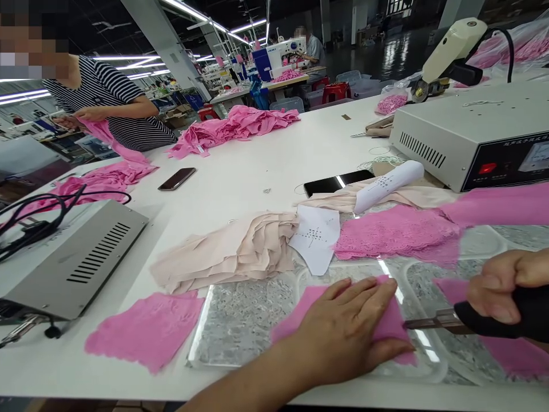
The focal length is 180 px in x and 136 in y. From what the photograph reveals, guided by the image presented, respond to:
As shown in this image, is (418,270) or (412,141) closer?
(418,270)

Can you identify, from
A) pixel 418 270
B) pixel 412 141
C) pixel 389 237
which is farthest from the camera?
pixel 412 141

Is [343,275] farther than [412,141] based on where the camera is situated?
No

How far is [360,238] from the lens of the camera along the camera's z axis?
11.62 inches

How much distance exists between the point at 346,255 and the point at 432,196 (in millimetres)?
235

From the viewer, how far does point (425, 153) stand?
1.277 feet

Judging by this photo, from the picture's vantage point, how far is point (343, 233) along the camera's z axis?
31.3cm

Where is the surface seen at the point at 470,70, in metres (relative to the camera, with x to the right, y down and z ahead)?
(0.540, -0.494, 0.471)

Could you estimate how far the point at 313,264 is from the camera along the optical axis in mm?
287

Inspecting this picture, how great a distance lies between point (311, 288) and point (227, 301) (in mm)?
135

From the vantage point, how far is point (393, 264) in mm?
259

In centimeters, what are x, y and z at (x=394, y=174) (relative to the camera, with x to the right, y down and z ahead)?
(22.8, -7.9, 33.0)

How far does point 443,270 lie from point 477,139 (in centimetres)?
27.9

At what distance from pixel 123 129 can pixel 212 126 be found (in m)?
0.70

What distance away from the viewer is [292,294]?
0.863 ft

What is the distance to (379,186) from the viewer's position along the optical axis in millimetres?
332

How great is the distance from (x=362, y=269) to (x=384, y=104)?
0.84 metres

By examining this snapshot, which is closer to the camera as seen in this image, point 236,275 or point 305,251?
point 236,275

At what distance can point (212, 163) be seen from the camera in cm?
75.5

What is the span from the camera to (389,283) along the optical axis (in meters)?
0.21

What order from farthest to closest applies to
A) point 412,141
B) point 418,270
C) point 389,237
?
point 412,141 > point 389,237 > point 418,270

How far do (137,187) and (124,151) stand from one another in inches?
14.71

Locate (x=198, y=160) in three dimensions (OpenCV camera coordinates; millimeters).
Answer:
(-338, -274, 833)
